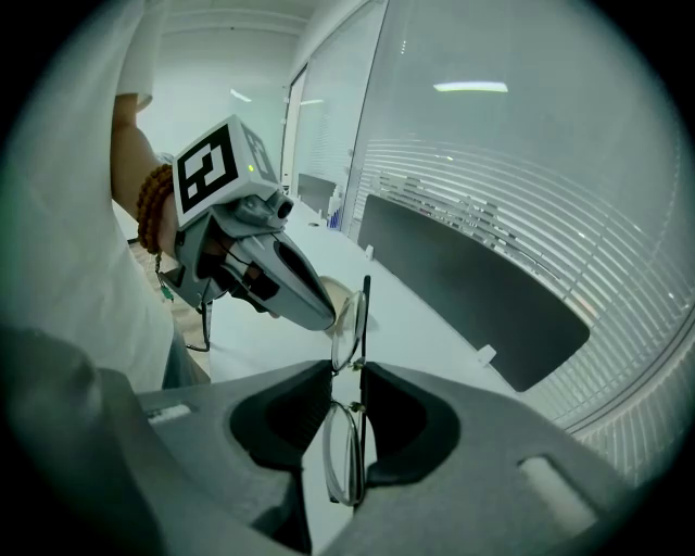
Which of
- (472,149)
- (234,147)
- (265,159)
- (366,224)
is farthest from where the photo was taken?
(366,224)

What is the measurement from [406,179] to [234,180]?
55.0cm

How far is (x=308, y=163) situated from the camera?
110.6cm

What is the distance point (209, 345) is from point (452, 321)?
1.963 feet

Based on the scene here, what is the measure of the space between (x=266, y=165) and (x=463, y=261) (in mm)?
439

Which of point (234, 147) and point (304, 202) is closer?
point (234, 147)

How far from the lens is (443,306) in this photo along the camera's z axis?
425 mm

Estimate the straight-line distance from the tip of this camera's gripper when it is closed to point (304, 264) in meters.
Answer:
0.09

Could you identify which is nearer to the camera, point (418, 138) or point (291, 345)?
point (291, 345)

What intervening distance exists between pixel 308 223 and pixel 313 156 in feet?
1.92

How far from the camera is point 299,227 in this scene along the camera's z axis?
32.38 inches

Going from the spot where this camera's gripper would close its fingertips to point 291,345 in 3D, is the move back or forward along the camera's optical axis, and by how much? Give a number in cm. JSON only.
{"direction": "forward", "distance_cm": 19.9}

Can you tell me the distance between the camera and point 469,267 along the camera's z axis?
13.70 inches

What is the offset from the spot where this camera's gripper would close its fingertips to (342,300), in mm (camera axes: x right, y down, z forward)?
(-6, 1, 281)

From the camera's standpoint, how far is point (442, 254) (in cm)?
40.8

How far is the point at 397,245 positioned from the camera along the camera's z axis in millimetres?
541

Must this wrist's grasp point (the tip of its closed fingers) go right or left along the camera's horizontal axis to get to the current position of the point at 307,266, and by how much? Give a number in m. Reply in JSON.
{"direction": "left", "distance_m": 0.033}

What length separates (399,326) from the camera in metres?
0.40

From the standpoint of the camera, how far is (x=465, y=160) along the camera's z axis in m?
0.32

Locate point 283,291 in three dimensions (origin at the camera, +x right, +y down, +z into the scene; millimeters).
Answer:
(-47, 10, 115)

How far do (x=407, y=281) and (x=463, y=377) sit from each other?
324 mm

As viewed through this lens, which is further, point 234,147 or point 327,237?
point 327,237

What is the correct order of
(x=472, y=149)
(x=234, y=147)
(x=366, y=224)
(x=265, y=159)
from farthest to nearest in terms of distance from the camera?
1. (x=366, y=224)
2. (x=472, y=149)
3. (x=265, y=159)
4. (x=234, y=147)

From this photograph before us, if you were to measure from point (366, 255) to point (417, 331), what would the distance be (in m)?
0.38

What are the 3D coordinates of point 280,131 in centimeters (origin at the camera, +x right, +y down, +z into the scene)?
(-91.9, -199.7, 170.7)

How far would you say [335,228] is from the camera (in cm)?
87.0

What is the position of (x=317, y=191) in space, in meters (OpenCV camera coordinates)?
(-0.200, -0.570, 1.003)
